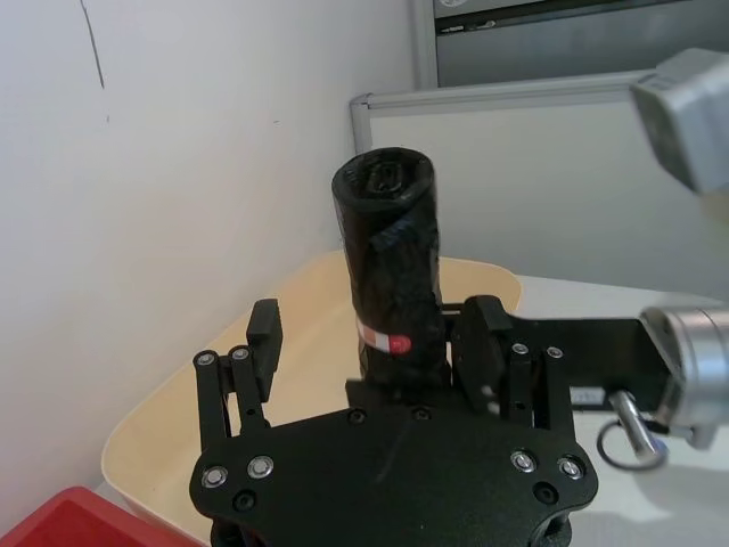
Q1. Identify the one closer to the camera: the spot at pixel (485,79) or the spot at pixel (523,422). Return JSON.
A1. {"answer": "spot at pixel (523,422)"}

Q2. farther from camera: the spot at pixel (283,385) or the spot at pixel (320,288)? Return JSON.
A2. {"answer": "spot at pixel (320,288)"}

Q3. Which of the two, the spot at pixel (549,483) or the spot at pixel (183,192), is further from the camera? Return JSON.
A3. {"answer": "spot at pixel (183,192)"}

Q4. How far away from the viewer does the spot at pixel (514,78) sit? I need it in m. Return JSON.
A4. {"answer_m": 0.725}

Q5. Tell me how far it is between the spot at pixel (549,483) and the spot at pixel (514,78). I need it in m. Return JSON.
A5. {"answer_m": 0.755}

